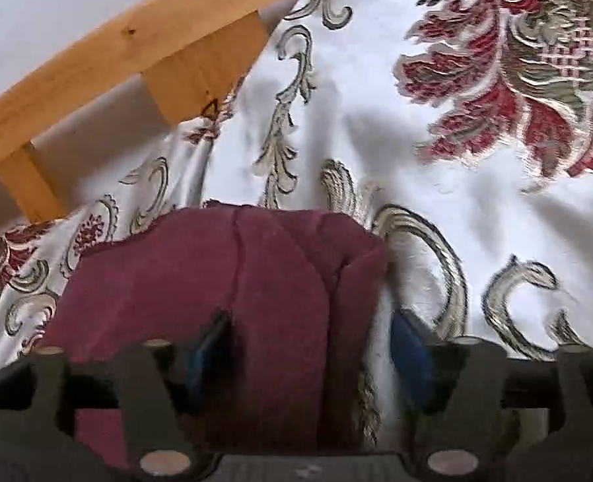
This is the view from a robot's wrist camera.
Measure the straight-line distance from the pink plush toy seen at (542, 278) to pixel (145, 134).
I don't see the pink plush toy anywhere in the frame.
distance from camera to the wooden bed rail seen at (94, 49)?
38.8 centimeters or so.
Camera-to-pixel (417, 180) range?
About 20.0 centimeters.
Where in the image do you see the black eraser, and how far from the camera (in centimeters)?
I can't see the black eraser here.
